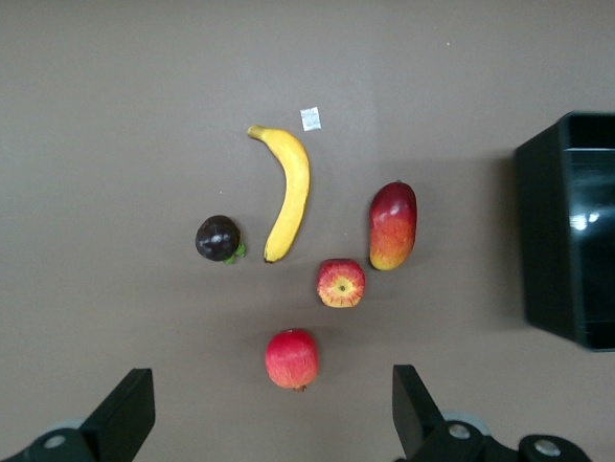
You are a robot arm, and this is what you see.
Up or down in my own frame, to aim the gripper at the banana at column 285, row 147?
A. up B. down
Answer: A. up
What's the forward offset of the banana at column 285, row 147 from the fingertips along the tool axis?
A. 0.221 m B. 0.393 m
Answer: B. 0.393 m
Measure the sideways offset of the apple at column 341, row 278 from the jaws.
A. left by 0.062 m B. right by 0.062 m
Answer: B. right by 0.062 m
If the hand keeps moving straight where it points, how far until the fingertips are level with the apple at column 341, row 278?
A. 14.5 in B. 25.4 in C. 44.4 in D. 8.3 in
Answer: A. 14.5 in
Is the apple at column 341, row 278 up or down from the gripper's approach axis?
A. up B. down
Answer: B. down
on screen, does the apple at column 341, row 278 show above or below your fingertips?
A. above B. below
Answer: A. above
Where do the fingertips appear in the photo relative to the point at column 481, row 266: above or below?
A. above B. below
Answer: B. below
